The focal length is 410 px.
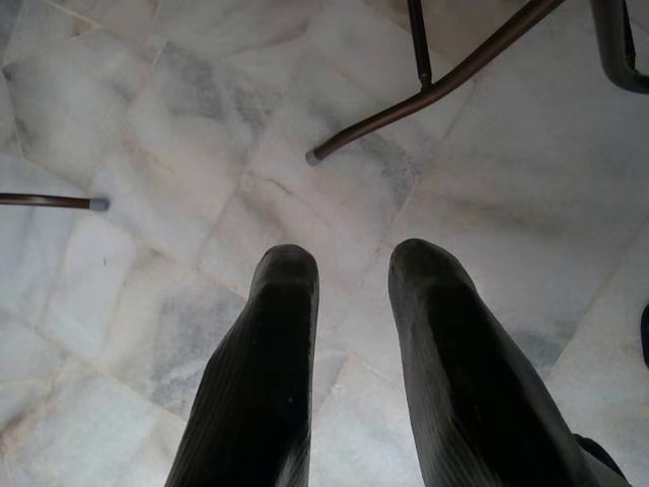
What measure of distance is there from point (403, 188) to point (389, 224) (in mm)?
62

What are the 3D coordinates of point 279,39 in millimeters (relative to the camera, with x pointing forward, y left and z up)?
(716, 81, 353)

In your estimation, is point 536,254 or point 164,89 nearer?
point 536,254

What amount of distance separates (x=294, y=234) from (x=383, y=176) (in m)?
0.175

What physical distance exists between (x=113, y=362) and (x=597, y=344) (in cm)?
79.2

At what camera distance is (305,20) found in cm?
70.9

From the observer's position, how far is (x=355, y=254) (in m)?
0.666

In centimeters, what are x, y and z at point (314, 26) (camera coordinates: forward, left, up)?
(70.4, 1.9, 36.9)

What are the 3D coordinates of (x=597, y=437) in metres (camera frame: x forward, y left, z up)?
(0.589, -0.392, -0.282)

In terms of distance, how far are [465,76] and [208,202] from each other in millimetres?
456

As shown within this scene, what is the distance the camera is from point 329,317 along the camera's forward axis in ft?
2.190

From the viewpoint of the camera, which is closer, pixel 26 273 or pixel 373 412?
pixel 373 412

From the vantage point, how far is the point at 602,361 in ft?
1.947

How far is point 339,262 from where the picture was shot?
2.199 ft

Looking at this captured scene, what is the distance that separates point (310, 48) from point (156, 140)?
0.323 metres

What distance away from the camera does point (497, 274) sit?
62.7cm

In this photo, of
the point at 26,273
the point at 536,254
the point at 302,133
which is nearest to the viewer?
the point at 536,254

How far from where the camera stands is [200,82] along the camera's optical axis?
0.743 meters

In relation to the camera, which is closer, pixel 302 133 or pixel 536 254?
pixel 536 254

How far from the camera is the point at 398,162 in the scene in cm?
66.5

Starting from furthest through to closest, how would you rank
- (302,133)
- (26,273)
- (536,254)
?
(26,273)
(302,133)
(536,254)

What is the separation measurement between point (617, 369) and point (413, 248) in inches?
26.04

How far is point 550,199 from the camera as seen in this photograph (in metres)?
0.621
